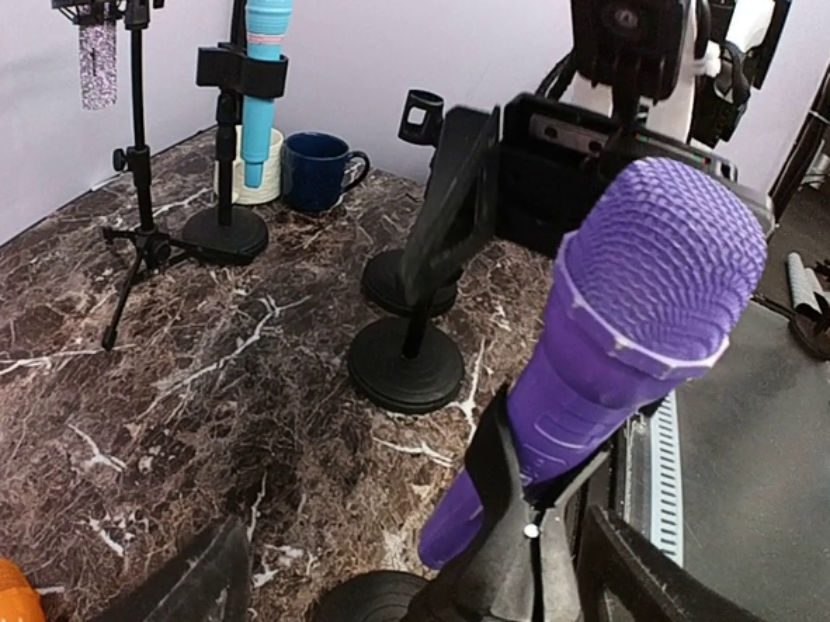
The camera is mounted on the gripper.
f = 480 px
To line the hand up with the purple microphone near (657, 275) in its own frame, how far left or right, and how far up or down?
50 millimeters right, then 52 millimeters up.
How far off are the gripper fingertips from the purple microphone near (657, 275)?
76 millimeters.
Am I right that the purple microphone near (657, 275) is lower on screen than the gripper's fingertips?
No.
